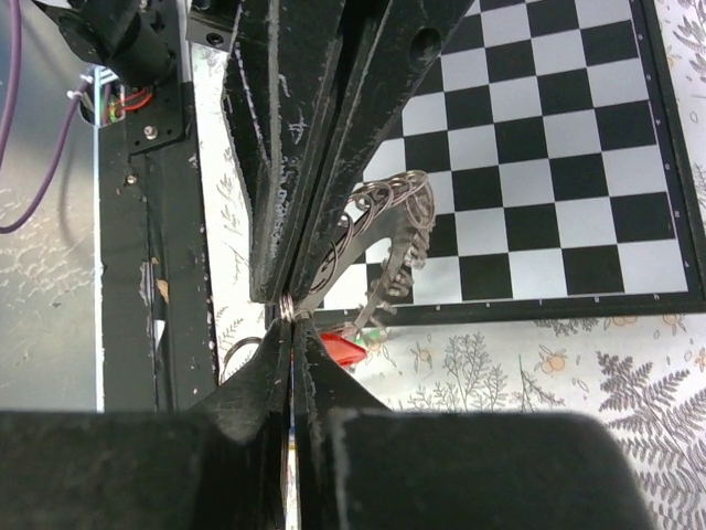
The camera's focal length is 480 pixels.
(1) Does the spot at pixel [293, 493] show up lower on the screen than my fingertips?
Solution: yes
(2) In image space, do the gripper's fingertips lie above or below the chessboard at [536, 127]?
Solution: below
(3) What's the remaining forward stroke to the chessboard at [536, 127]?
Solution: roughly 9.4in
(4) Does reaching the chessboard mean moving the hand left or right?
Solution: right
